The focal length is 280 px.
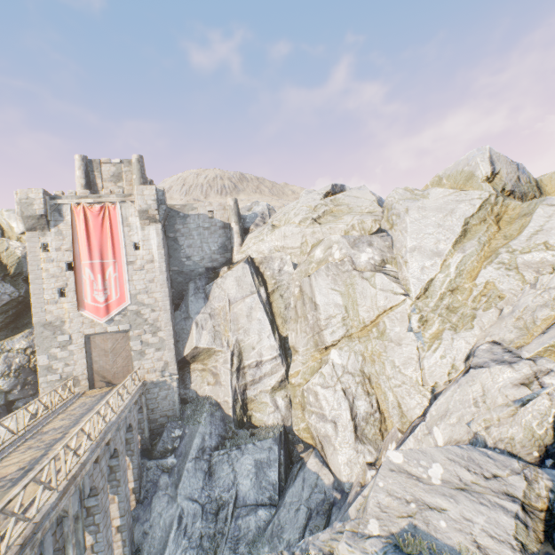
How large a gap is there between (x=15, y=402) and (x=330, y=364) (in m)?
23.2

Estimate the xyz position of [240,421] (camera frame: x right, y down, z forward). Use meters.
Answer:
(-2.56, 9.86, 19.53)

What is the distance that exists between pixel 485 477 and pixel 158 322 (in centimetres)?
2067

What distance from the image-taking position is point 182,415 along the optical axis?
21368mm

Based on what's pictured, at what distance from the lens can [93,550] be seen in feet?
38.6

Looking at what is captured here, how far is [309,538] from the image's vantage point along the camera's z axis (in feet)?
24.2

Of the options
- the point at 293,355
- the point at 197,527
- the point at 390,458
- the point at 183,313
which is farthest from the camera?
the point at 183,313

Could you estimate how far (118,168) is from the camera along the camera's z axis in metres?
26.8

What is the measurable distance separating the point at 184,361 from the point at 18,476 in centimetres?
1266

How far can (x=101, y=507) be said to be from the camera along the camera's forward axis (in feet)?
39.7

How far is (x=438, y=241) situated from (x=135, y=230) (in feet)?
68.4

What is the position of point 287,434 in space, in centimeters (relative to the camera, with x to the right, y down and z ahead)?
(63, 1017, 1844)

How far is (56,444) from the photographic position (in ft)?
40.7

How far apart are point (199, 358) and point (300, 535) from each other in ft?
42.3

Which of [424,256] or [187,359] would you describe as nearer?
[424,256]

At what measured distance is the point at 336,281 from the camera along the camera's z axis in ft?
61.6

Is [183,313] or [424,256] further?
[183,313]

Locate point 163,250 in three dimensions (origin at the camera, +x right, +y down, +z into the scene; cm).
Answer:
(-892, -210, 2227)

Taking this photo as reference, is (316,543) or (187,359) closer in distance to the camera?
(316,543)

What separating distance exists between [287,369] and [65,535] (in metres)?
13.4

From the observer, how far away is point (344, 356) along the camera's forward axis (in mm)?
16497

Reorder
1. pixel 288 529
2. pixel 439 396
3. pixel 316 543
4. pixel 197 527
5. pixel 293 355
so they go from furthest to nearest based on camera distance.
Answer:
1. pixel 293 355
2. pixel 197 527
3. pixel 288 529
4. pixel 439 396
5. pixel 316 543

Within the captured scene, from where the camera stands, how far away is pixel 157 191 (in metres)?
22.5
